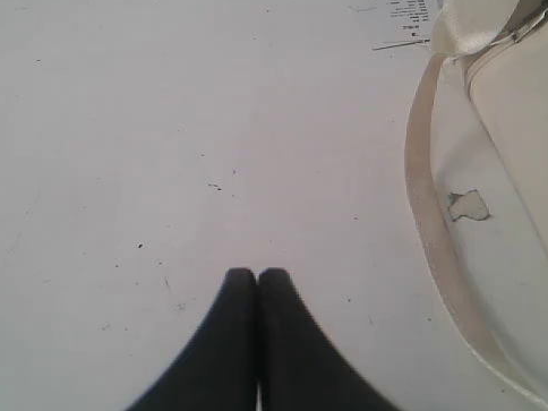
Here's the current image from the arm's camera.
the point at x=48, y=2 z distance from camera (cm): 49.5
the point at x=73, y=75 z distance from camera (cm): 41.2
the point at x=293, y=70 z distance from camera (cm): 40.5
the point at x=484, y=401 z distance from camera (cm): 23.5
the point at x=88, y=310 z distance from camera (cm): 26.9
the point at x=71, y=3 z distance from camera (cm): 49.3
